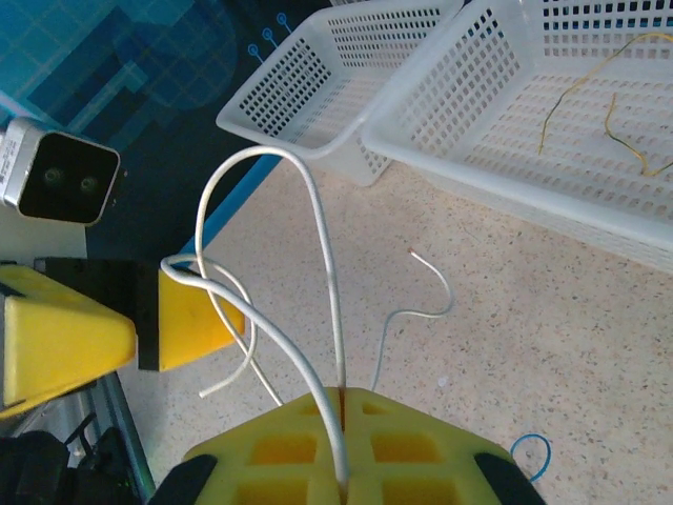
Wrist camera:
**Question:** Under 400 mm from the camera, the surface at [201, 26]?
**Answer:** No

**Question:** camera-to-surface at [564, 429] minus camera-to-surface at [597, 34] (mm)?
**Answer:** -127 mm

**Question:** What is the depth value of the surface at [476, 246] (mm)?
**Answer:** 395 mm

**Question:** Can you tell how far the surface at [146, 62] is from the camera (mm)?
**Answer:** 595 mm

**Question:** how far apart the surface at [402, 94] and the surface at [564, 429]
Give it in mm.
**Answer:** 328 mm

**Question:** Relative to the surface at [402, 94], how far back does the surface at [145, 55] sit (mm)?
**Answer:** 174 mm

